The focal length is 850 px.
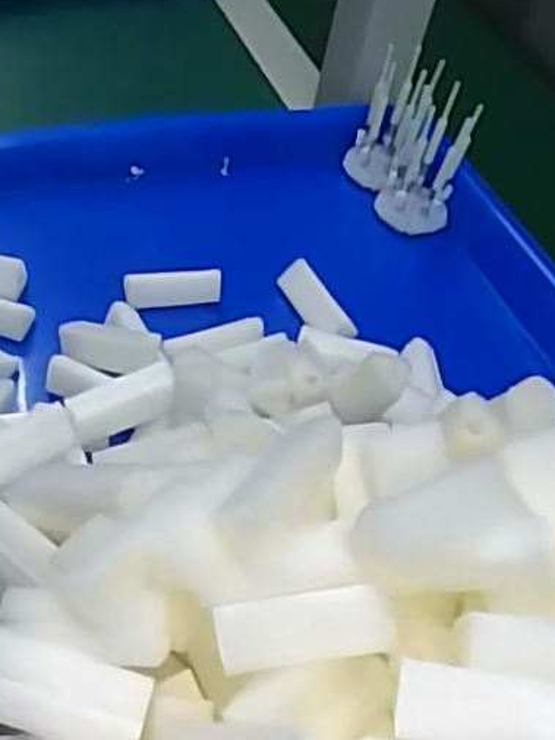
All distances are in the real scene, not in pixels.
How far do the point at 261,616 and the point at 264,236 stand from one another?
0.34 m

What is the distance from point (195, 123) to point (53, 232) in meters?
0.10

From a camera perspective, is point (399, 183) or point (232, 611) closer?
point (232, 611)

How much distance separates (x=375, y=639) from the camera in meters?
0.22

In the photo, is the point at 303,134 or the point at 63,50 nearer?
the point at 303,134

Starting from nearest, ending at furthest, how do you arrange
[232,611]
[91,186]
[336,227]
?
[232,611] → [91,186] → [336,227]

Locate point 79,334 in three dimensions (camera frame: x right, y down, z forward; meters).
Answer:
(-0.088, -0.016, 0.370)

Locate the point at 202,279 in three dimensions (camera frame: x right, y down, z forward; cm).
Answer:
(-3.7, -4.4, 41.2)

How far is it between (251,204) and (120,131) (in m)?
0.09

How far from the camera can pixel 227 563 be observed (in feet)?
0.73

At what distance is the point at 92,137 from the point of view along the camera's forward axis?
1.498ft

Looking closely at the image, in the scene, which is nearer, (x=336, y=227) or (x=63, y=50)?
(x=336, y=227)

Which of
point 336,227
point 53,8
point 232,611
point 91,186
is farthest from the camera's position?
point 53,8

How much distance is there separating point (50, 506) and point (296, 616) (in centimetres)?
9.0

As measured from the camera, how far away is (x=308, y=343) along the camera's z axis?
0.40 meters

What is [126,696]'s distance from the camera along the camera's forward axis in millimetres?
208

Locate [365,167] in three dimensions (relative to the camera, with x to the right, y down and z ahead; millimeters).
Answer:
(49, -118, 509)

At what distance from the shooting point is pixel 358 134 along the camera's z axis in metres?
0.51

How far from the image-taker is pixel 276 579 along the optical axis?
0.727ft

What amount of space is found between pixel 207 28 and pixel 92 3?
9.3 cm

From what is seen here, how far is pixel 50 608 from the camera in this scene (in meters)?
0.22

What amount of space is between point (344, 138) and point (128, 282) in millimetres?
181

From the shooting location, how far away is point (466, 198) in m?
0.50
